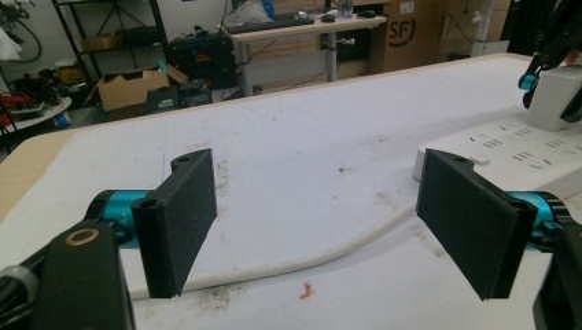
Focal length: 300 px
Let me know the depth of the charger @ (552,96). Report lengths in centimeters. 26.4
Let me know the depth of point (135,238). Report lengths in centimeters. 7.5
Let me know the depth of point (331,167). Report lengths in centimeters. 30.0
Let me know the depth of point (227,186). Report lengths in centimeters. 28.4
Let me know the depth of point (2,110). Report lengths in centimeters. 208.4
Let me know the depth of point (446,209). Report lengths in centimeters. 9.4
